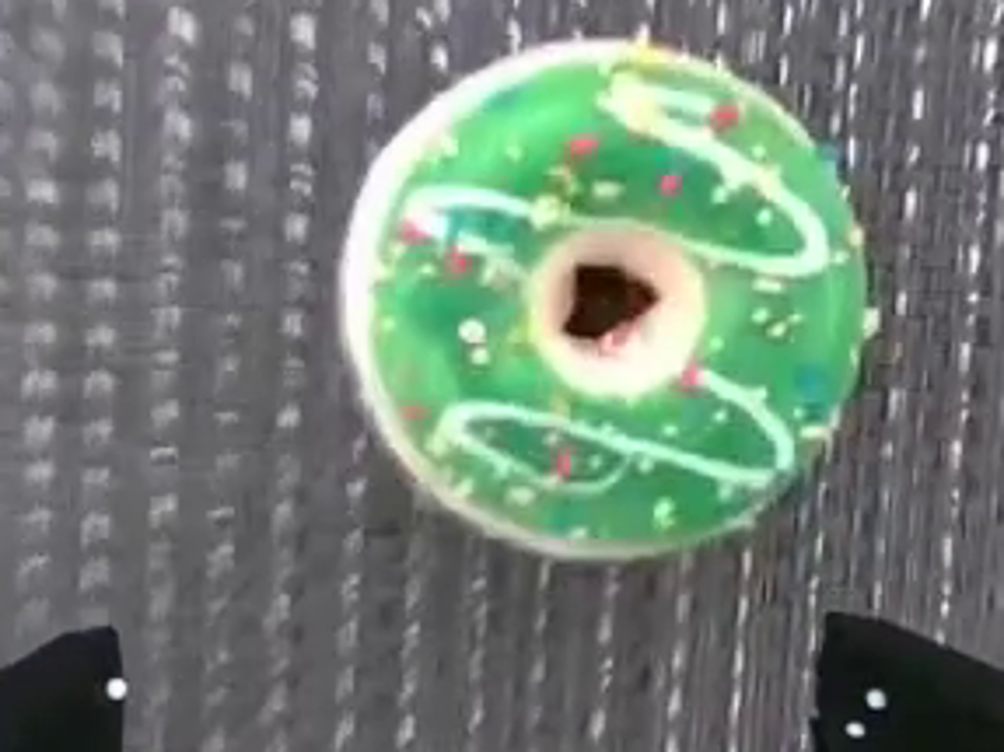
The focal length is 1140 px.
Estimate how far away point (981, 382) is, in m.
0.137
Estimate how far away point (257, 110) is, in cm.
13.6
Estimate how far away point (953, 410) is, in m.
0.137
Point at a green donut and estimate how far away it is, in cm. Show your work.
Pixel: (606, 316)
Edges: (420, 114), (789, 483)
Apparent size = √((789 − 420)² + (483 − 114)²) = 522 px
Actual size ≈ 5.6 cm
Distance from the camera = focal length × actual size / apparent size = 1140 × 5.6 / 522 = 12.2 cm
